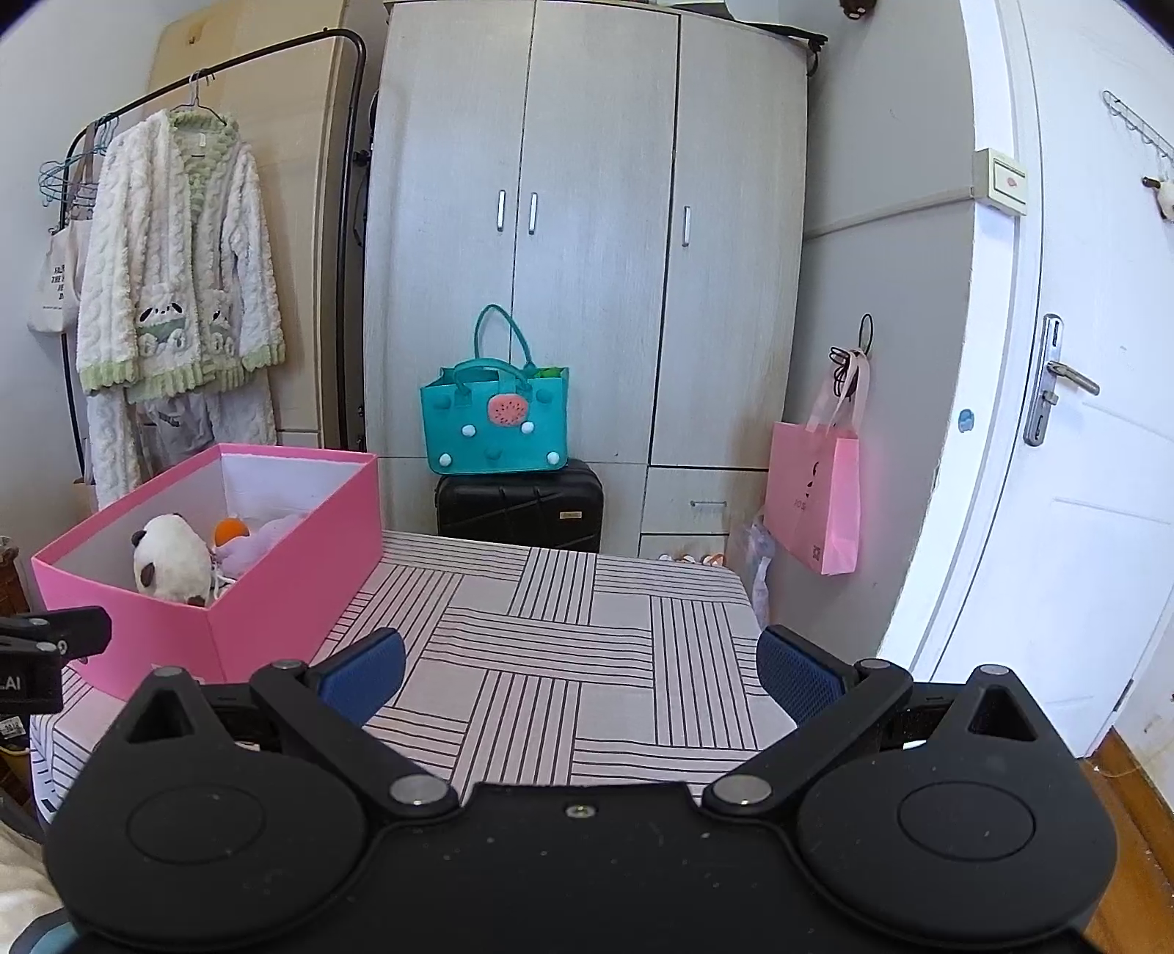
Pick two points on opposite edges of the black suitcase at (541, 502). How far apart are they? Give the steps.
True span ~ 35.0 cm
Opposite edges: (435, 492), (603, 508)
Span in the image = sqrt((603 - 435)**2 + (508 - 492)**2) = 169 px
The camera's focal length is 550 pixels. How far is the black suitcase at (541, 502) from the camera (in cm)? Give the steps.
Depth = focal length * true span / span in the image = 550 * 35.0 / 169 = 113.9 cm
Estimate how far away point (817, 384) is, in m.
1.158
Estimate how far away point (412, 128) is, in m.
0.985
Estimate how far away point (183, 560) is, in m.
0.345
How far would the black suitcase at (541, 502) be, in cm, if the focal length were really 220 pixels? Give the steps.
Depth = focal length * true span / span in the image = 220 * 35.0 / 169 = 45.6 cm
